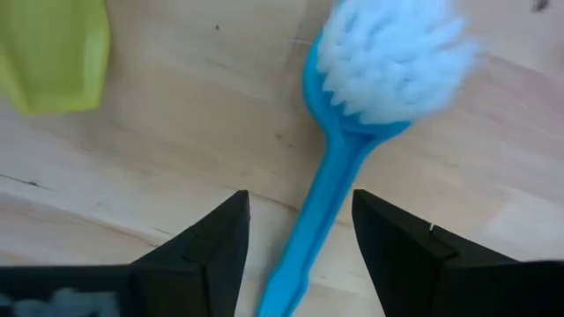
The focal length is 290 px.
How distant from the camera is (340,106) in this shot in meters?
0.094

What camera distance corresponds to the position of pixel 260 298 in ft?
0.545

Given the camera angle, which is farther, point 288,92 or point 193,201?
point 193,201

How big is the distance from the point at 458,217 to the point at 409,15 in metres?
0.095

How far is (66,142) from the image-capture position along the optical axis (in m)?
0.123

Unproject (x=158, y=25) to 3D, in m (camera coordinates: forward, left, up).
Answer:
(0.098, 0.042, 0.045)

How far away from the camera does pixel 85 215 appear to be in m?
0.143

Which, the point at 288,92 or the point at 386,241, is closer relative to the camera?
the point at 386,241

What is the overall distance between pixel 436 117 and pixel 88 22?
12.4cm

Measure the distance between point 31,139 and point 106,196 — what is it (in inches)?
1.53

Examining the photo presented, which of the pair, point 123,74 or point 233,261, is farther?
point 123,74

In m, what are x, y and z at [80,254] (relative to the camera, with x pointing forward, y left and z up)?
(0.157, 0.111, -0.054)

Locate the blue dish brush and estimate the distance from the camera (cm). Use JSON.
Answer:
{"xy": [352, 114], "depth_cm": 9.4}

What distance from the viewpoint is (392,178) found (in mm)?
121

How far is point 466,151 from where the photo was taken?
4.46 inches

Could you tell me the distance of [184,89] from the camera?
10.8cm

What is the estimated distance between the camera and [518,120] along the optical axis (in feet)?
0.347

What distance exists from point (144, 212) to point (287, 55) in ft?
0.332
